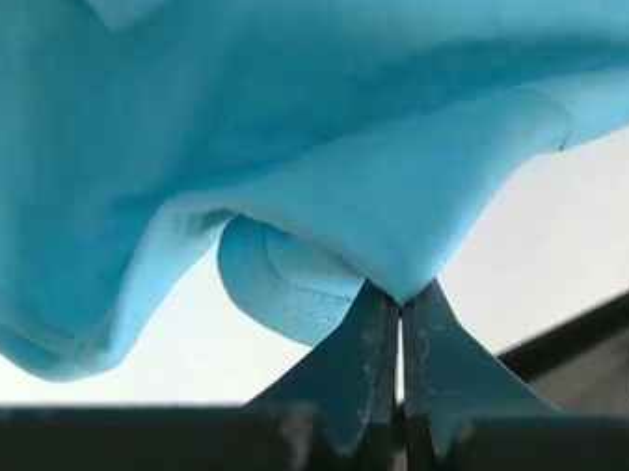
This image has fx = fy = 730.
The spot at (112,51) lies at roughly 210 millimeters from the camera.
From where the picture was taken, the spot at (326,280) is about 148 millimeters away.
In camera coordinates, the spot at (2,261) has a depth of 219 millimeters.
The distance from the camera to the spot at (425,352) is 97 millimeters.
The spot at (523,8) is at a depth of 275 millimeters.
